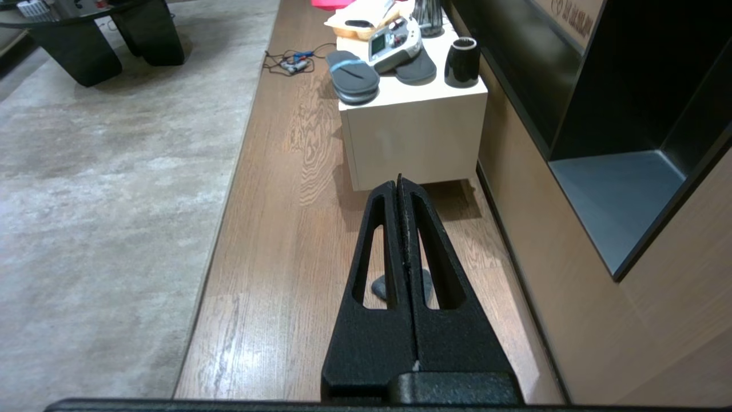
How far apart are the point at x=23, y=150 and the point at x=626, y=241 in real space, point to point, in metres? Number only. 2.25
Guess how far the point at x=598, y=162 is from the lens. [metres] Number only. 0.75
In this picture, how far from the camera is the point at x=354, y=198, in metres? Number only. 1.27
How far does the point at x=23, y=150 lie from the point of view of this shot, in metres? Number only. 1.65
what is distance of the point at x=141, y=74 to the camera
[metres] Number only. 2.06
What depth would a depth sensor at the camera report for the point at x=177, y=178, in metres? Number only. 1.42
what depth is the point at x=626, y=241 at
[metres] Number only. 0.61
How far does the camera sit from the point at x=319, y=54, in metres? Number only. 2.03
